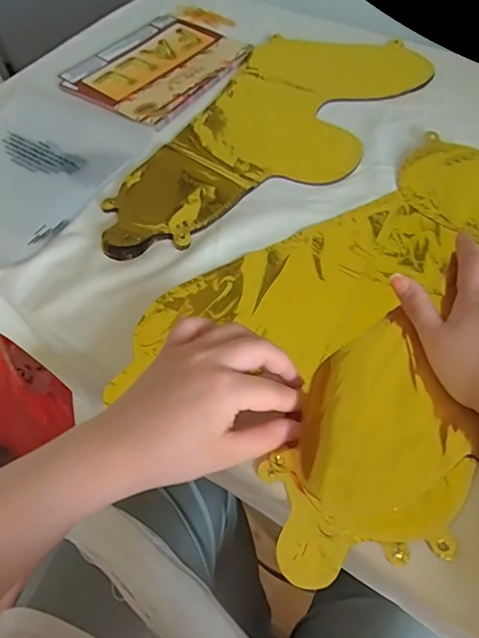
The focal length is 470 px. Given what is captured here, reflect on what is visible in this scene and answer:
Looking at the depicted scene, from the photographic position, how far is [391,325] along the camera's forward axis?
14.69 inches

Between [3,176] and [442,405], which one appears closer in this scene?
[442,405]

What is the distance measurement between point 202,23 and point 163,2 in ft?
0.349

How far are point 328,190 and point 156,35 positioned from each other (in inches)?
14.05

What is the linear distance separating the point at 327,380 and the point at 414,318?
3.26 inches

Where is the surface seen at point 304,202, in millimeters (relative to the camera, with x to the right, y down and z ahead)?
(63, -112, 456)

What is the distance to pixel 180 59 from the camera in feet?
1.963

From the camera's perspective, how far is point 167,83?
0.568m

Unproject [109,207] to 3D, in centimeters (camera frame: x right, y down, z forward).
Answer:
(-12.7, -10.9, 46.4)

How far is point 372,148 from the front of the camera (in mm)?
484

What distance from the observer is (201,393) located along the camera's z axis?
0.930 feet

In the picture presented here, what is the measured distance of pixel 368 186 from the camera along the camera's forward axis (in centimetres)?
45.8

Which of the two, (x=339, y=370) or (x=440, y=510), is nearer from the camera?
(x=440, y=510)

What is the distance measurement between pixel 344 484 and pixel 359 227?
0.765 feet

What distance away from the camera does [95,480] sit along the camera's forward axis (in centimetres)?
28.7

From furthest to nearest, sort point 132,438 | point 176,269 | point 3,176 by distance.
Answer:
point 3,176 → point 176,269 → point 132,438

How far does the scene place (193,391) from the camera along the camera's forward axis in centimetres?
28.5

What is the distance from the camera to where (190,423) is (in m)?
0.286

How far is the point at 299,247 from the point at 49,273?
8.89 inches

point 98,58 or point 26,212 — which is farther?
point 98,58

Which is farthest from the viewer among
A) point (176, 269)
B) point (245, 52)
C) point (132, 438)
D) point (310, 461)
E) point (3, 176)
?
point (245, 52)

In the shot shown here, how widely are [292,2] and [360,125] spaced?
2.297ft

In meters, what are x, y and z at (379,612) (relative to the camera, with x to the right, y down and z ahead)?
(0.127, 0.268, 0.433)
